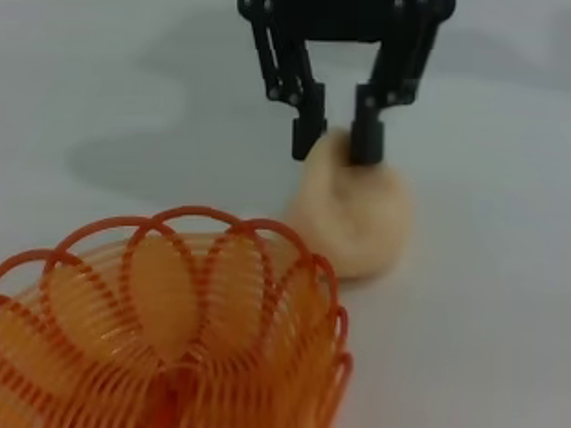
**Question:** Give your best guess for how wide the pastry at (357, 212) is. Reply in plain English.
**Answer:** The breadth of the pastry at (357, 212) is about 0.050 m.

